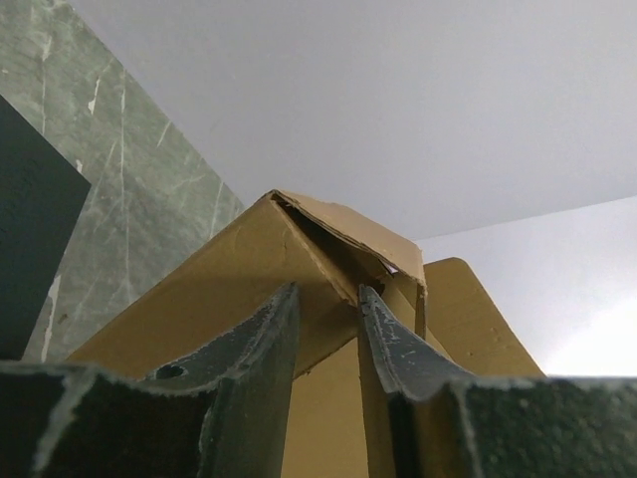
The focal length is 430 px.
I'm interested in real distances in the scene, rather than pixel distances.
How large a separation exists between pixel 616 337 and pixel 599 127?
1.327 feet

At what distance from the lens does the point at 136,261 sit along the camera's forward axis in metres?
0.456

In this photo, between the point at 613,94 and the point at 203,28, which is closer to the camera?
the point at 203,28

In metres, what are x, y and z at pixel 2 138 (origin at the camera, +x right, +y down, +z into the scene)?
(-0.214, -0.068, 0.303)

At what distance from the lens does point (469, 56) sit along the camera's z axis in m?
0.541

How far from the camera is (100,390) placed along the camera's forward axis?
3.5 centimetres

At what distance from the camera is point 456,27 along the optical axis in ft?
1.651

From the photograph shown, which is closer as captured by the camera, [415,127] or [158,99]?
[158,99]

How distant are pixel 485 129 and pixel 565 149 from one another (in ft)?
0.597

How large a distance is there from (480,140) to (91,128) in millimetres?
556

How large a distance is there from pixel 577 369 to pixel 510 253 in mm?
267

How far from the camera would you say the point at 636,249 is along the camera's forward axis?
846 mm

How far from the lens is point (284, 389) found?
4.33 inches

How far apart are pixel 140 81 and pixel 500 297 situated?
2.498ft

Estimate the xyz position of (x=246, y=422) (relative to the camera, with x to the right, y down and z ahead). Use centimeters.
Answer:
(-1.1, 2.9, 6.9)

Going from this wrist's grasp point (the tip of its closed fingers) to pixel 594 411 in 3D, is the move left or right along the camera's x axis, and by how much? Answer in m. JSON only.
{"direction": "right", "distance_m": 0.017}

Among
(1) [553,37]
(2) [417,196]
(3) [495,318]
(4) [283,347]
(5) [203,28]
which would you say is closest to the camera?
(4) [283,347]

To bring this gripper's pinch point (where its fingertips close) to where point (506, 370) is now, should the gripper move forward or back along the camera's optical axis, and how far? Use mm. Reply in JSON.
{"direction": "forward", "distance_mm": 176}

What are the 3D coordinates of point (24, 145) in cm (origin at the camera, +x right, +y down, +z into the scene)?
(-21.0, -6.7, 31.9)

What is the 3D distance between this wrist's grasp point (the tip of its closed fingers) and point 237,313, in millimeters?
35

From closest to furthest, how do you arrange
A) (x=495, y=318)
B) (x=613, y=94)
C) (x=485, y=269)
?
1. (x=495, y=318)
2. (x=613, y=94)
3. (x=485, y=269)

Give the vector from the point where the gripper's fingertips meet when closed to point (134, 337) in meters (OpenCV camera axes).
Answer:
(-0.071, 0.018, 0.013)

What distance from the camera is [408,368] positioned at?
2.99 inches

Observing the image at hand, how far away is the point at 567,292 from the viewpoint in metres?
0.849

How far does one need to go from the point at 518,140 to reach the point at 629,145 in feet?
0.740

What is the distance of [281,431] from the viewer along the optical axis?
4.21 inches

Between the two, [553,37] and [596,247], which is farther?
[596,247]
